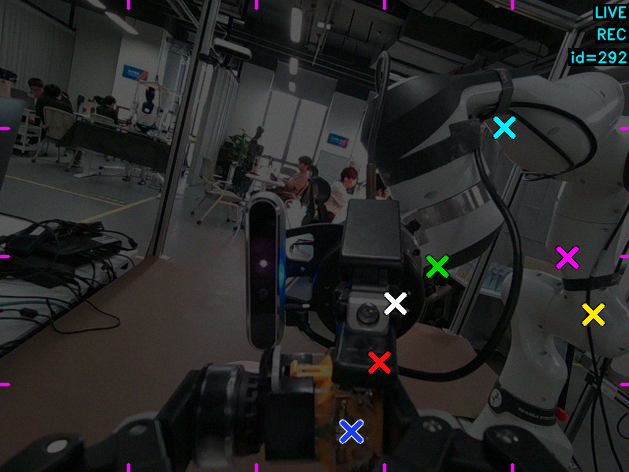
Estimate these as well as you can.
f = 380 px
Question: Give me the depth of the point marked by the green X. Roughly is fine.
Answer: 14 in

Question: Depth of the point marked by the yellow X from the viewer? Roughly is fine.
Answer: 26 in

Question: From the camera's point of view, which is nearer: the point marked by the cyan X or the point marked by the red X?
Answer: the point marked by the red X

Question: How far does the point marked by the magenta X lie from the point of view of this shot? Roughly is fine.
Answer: 26 in

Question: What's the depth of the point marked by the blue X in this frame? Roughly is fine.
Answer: 5 in

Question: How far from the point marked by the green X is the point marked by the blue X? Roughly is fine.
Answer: 10 in

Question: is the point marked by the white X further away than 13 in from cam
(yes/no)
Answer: no

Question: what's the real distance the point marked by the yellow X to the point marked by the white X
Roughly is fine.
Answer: 27 in

